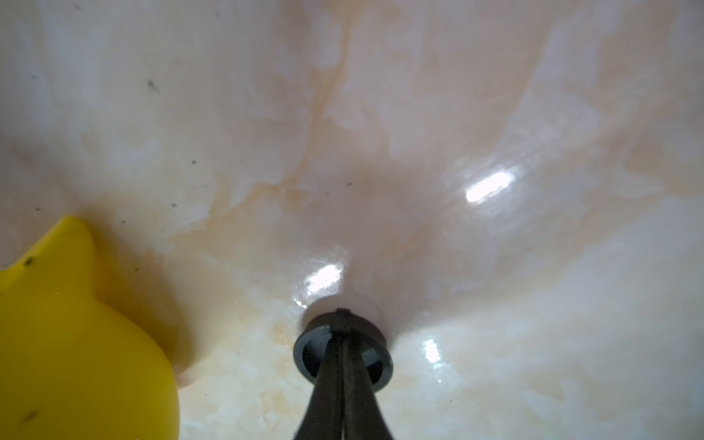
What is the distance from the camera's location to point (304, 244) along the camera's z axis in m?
0.081

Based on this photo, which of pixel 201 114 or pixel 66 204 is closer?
pixel 201 114

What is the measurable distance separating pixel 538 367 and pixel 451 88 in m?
0.094

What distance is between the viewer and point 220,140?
0.234 ft

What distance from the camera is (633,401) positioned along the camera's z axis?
86 millimetres

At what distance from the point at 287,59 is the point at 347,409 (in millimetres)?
82

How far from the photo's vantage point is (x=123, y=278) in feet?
0.338

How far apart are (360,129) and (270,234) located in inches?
1.71

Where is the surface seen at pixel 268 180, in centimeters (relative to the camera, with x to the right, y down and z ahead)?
(-2.2, -0.9, 7.4)

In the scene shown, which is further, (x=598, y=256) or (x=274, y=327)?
(x=274, y=327)

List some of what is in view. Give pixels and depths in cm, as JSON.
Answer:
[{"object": "black round plug", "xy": [312, 343], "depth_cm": 9.4}]

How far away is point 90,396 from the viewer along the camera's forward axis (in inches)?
2.90

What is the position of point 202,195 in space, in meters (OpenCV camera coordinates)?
(-0.045, -0.005, 0.080)

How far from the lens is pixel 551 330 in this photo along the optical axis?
0.080 meters

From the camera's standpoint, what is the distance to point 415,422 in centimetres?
11.2

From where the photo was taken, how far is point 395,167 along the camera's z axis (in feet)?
0.218

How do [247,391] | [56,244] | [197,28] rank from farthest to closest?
[247,391]
[56,244]
[197,28]
